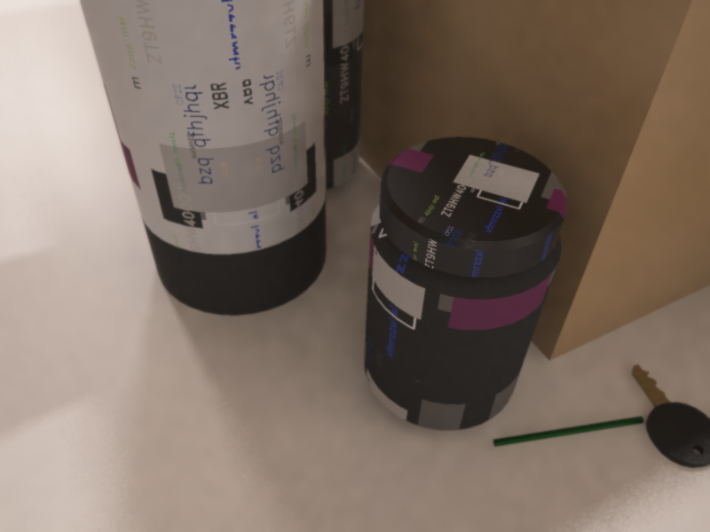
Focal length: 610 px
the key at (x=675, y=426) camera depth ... 9.8 inches
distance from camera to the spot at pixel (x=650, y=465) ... 9.4 inches
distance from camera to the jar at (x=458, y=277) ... 7.4 inches
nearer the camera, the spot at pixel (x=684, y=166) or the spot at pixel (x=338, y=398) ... the spot at pixel (x=684, y=166)
